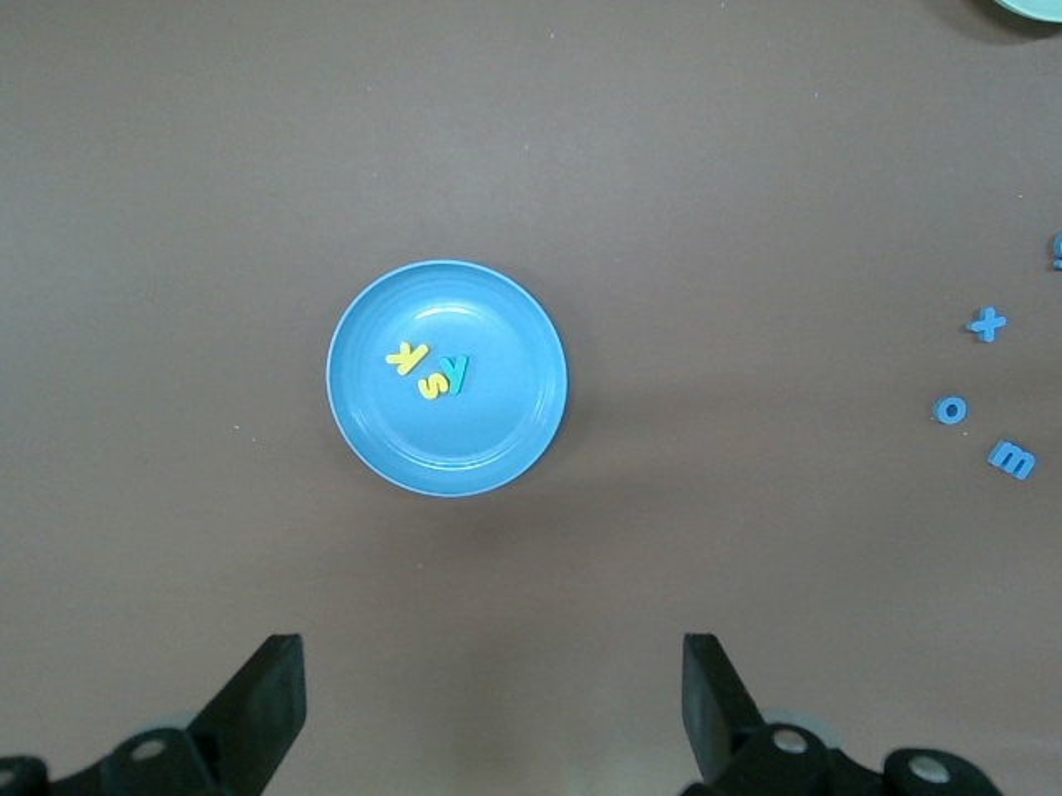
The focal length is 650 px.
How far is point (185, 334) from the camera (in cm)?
54.3
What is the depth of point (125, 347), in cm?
54.4
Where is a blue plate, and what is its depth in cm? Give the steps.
Location: (480, 440)
Endpoints: (326, 378), (568, 378)
Apparent span = 568 - 326 = 242 px
Actual span ≈ 19.9 cm
Depth = focal length * actual span / apparent span = 650 * 19.9 / 242 = 53.5 cm
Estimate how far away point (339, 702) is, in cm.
61.4
